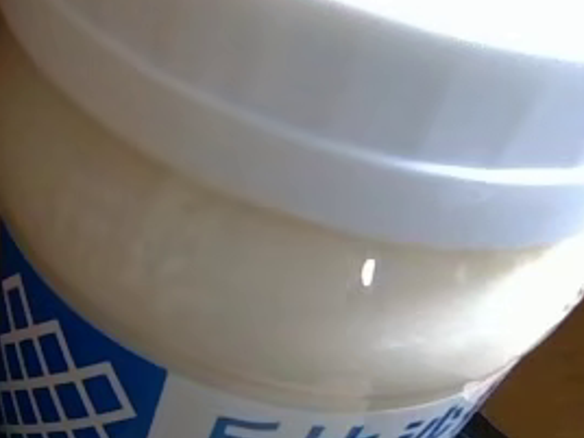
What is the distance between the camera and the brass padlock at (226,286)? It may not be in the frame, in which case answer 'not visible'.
not visible
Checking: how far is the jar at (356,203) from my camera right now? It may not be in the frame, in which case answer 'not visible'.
5.5 cm
